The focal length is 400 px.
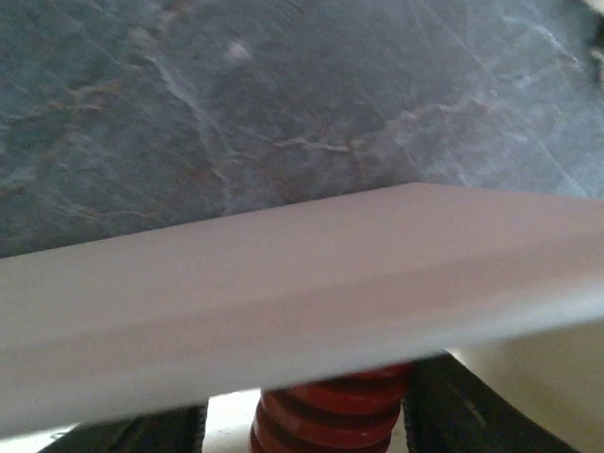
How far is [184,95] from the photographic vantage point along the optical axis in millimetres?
88

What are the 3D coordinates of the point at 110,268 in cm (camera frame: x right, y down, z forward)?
(-3.4, 0.7, 7.0)

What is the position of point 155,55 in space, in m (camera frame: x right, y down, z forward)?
(-0.031, -0.037, 0.085)

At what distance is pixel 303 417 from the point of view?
8.3cm

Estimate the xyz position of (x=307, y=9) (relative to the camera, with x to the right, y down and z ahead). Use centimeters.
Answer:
(0.1, -4.7, 8.7)

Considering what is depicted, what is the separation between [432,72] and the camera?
0.094 meters

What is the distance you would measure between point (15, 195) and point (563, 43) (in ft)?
0.427

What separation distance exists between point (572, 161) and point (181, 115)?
9.6 cm

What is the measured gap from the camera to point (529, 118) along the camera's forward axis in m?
0.099

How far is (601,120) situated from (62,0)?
12.6cm

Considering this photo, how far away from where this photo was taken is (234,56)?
0.087 metres

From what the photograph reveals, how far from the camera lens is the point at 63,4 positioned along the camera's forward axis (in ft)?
0.263

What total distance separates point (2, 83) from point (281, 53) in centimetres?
5.9

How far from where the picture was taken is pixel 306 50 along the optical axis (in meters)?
0.089

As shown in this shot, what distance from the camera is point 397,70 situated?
0.092 m

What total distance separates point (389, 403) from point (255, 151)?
6.1 centimetres

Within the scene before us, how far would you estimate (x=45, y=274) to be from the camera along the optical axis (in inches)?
2.87

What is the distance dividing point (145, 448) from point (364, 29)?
0.298 feet
